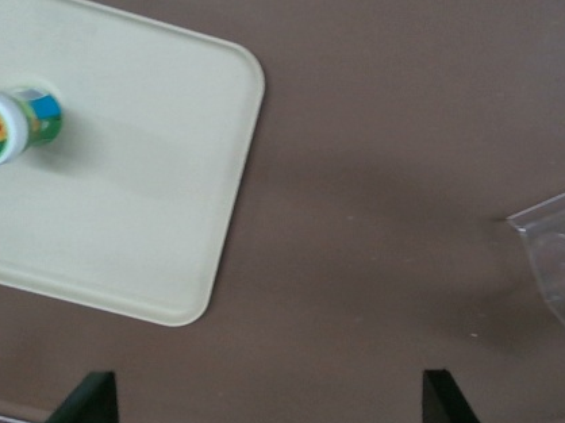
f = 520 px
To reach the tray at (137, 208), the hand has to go left.
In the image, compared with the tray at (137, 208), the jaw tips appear lower.
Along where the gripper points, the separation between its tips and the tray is 31.9 cm.
